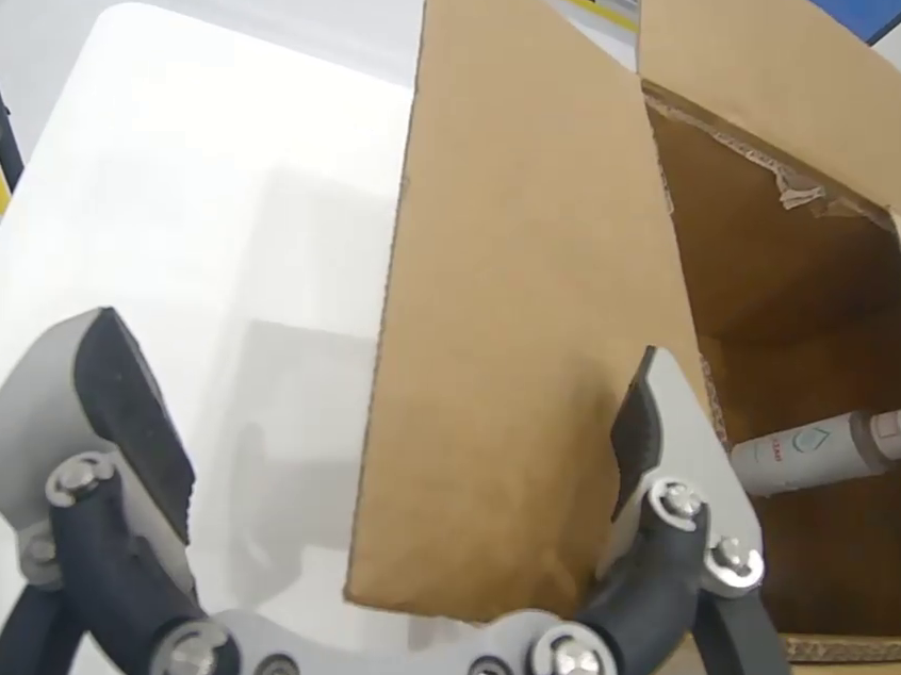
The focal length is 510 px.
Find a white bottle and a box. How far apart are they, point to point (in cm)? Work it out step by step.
White bottle: at (826, 445), depth ≈ 28.6 cm
Box: at (530, 240), depth ≈ 14.4 cm
Offset in the image plane ≈ 23.8 cm
Depth offset = 28.6 - 14.4 = 14.2 cm
Distance = √(offset in the image plane² + depth offset²) = √(23.8² + 14.2²) = 27.7 cm
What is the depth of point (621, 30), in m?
2.111
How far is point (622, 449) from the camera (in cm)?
10.8
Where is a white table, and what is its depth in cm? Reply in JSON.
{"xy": [159, 187], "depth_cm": 30.1}
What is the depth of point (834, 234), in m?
0.296
